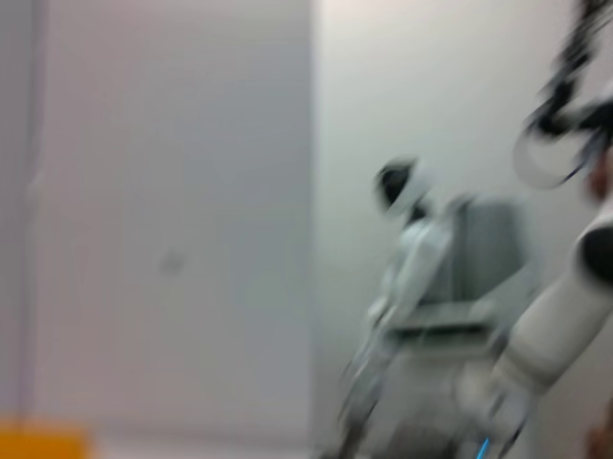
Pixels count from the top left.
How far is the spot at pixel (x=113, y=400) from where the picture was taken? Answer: roughly 0.82 m
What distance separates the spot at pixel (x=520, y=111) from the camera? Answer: roughly 2.55 m
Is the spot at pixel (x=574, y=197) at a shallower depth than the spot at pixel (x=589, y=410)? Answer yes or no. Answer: no
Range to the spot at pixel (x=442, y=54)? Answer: roughly 2.55 m
